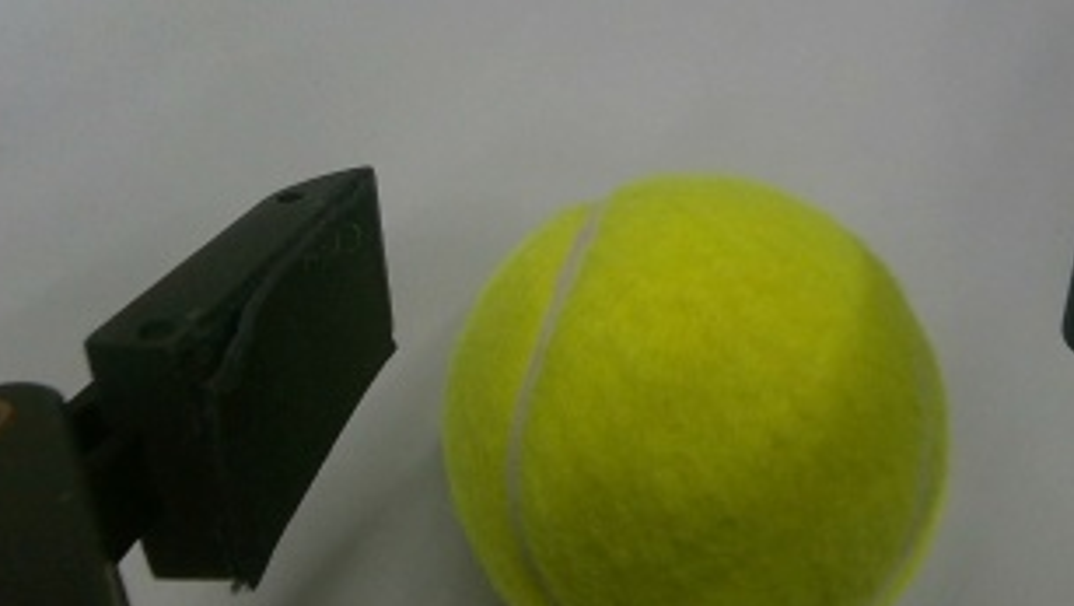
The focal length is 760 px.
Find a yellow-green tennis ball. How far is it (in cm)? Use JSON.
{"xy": [694, 404], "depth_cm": 7.5}
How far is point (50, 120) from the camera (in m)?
0.14
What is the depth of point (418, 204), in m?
0.15
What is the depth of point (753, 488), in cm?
7.4
